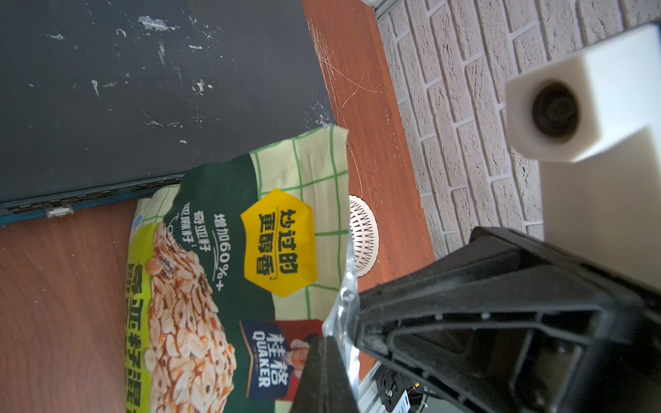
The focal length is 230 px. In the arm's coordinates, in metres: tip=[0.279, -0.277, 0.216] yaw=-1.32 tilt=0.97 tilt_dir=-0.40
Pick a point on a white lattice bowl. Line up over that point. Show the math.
White lattice bowl: at (361, 221)
Going straight down, the gripper lands at: (298, 335)
Offset right in the image ≈ 0.220 m
Offset up in the image ≈ 0.106 m
Image right, in the arm's axes = (cos(yaw), sin(yaw)) = (cos(-1.32), sin(-1.32)) = (0.248, -0.969)
Image up, in the arm's axes = (-sin(yaw), cos(yaw)) = (0.969, 0.248)
Move = offset right × image right + offset up × image up = 0.220 × (0.248, -0.969) + 0.106 × (0.969, 0.248) = (0.157, -0.187) m
New position = tip + move = (0.279, -0.277) + (0.157, -0.187) = (0.436, -0.464) m
Distance to move = √(0.157² + (-0.187)²) = 0.244 m
Already lined up (within 0.02 m)? 0.244 ≥ 0.02, so no
